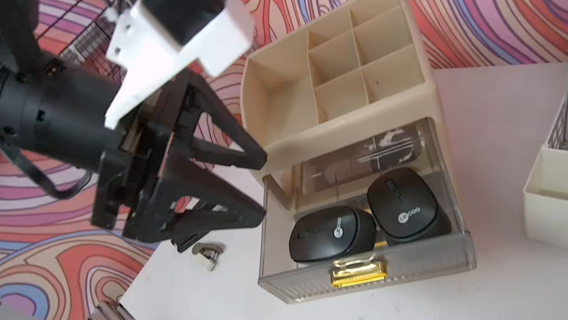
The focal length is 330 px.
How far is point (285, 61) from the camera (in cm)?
45.0
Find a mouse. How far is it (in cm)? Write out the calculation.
Location: (407, 212)
Edges: (378, 225), (432, 193)
Apparent size = √((432 - 378)² + (225 - 193)²) = 63 px
Real size ≈ 5.9 cm
Distance = focal length · real size / apparent size = 330 · 5.9 / 63 = 30.9 cm
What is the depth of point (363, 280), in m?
0.311
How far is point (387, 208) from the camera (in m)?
0.332
